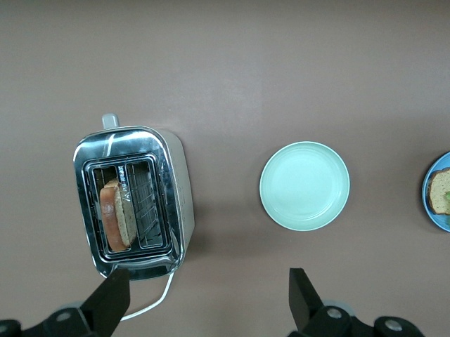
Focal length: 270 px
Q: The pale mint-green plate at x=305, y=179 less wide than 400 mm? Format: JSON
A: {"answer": true}
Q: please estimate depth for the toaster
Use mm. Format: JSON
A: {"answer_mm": 418}
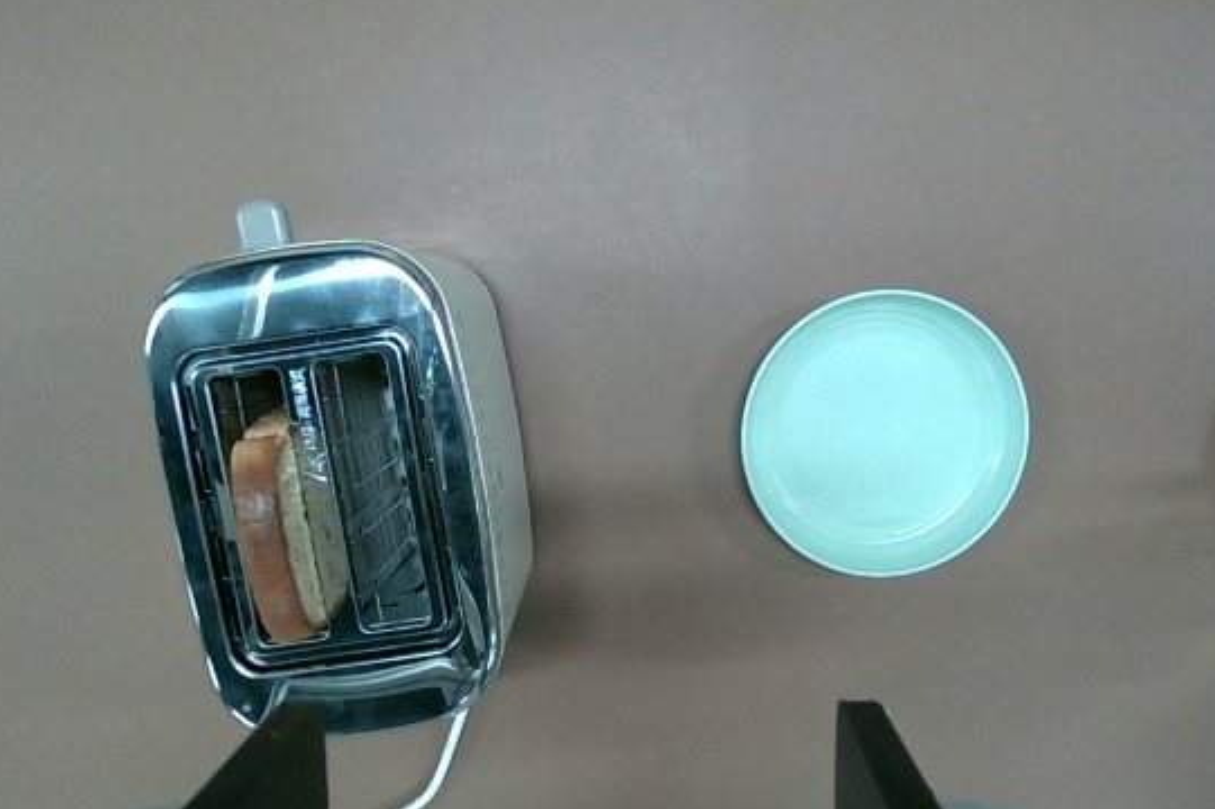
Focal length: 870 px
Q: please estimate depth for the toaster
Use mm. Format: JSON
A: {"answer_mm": 417}
